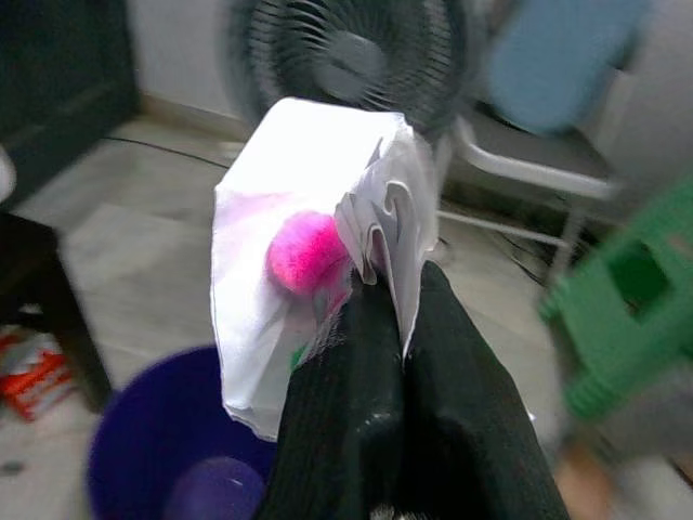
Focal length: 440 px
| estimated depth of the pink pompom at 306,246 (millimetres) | 112 |
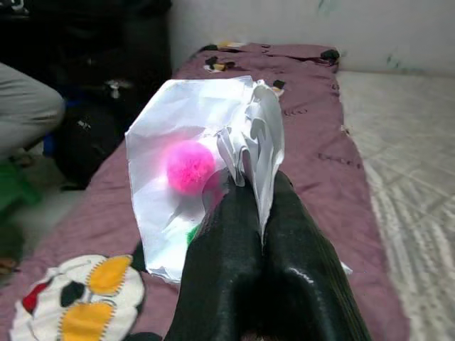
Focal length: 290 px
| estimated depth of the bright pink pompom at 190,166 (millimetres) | 107 |
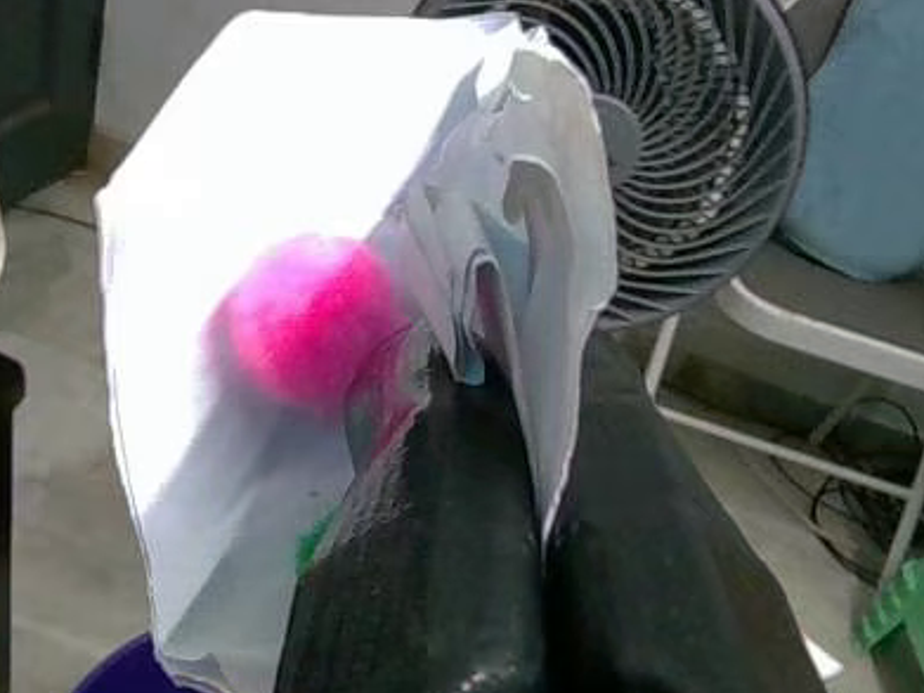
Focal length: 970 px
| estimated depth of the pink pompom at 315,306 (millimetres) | 115 |
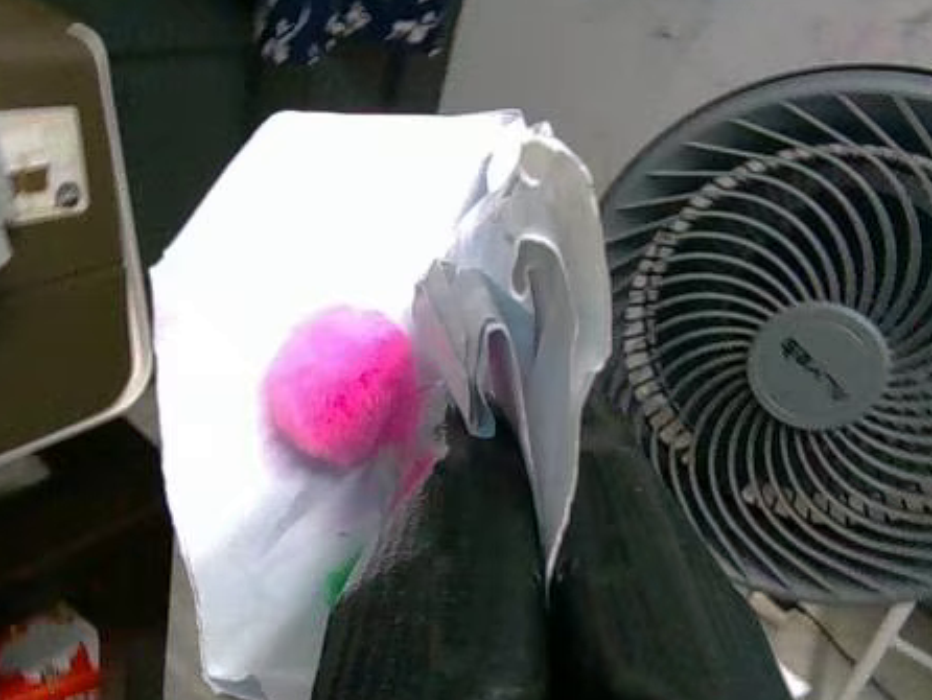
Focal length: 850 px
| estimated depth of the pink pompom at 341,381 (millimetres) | 112 |
